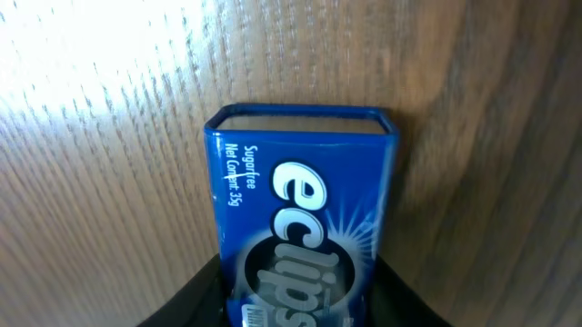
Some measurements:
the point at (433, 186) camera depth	8.4cm
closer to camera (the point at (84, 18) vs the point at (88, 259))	the point at (84, 18)
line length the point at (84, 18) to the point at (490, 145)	10.6cm
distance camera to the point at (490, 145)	7.7cm
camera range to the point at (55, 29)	7.1cm
